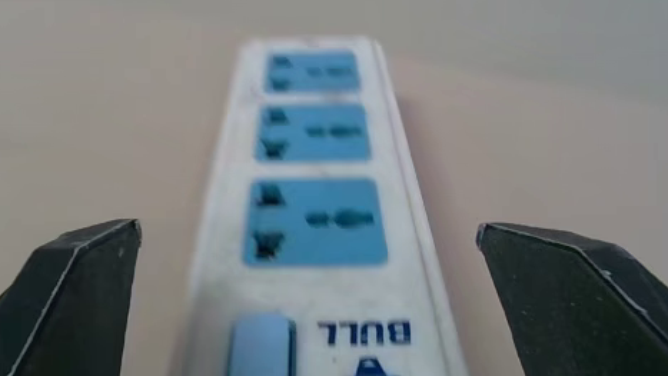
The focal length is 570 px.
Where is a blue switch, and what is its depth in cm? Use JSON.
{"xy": [262, 350], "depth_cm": 11.3}
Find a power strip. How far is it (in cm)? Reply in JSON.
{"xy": [319, 368], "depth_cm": 11.1}
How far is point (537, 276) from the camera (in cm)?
8.6
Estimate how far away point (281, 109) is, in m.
0.196
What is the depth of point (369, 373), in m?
0.110
